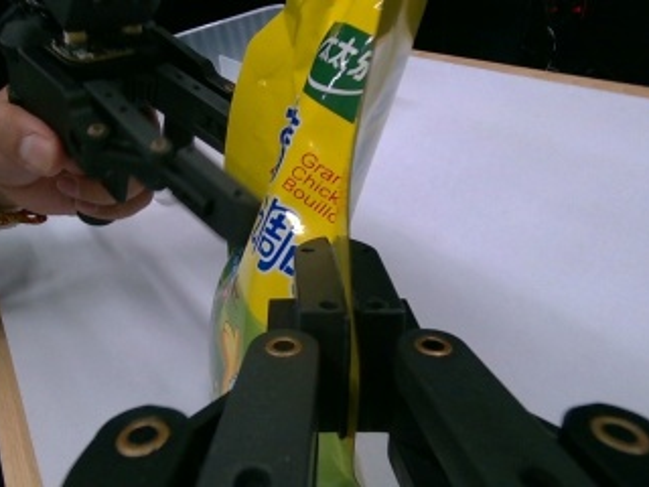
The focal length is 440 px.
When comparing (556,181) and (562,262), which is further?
(556,181)

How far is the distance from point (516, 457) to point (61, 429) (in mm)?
222

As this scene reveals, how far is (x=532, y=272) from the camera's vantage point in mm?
253

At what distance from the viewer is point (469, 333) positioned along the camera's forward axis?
225mm

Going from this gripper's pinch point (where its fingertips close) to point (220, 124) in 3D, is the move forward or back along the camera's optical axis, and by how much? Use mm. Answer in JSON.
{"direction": "forward", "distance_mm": 76}

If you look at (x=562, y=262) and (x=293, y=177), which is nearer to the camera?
(x=293, y=177)

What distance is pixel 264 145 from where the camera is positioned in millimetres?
150

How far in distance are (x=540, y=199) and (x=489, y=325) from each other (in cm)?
12.1

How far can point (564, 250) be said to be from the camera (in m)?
0.265

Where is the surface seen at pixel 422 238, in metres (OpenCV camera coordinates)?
(0.062, -0.003, 0.286)

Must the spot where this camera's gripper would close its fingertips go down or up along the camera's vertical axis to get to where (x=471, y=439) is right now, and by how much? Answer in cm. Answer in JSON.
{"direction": "down", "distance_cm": 1.7}

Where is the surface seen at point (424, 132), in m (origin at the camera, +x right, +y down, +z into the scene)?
(0.088, -0.098, 0.397)

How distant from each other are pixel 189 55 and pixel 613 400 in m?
0.239

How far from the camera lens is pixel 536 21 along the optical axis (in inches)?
59.66

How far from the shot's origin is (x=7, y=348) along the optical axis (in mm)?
246

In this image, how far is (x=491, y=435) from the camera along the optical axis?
0.053m

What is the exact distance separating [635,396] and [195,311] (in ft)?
0.712

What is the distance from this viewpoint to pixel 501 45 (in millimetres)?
1494

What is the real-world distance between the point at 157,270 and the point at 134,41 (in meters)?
0.150

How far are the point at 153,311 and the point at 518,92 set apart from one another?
0.393 meters

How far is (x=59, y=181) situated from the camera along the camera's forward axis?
221 mm

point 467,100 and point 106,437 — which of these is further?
point 467,100

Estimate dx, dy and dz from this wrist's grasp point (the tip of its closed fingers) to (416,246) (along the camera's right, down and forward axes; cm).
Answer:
(5.6, -0.5, 16.7)

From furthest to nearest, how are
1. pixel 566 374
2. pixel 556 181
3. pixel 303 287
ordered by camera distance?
pixel 556 181
pixel 566 374
pixel 303 287

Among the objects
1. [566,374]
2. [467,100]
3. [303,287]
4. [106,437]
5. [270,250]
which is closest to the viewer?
[106,437]

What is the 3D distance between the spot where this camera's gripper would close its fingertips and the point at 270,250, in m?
0.018

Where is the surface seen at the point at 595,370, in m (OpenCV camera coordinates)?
(0.120, 0.057, 0.204)
